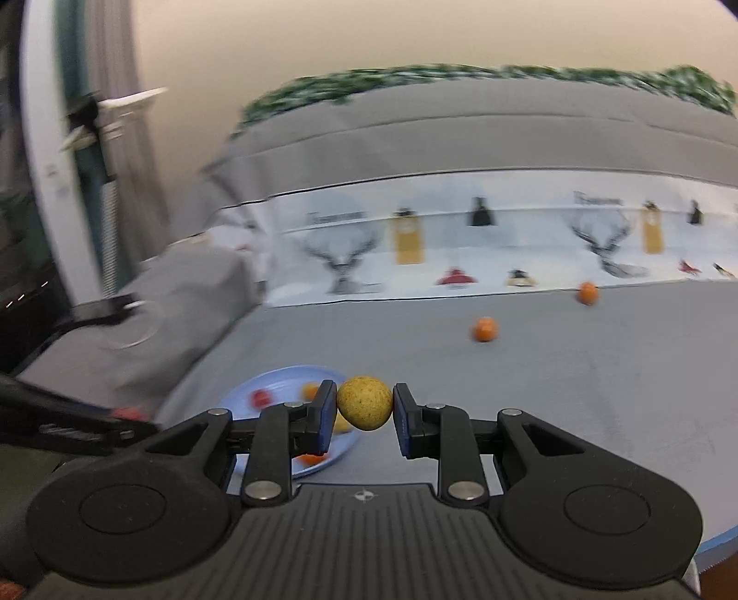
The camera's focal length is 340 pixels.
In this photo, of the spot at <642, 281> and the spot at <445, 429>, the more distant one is the spot at <642, 281>.
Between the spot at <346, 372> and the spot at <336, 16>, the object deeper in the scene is the spot at <336, 16>.
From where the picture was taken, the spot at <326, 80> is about 29.4 inches away.
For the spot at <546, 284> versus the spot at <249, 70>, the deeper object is the spot at <249, 70>.
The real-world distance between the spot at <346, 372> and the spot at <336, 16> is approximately 36.5 inches.
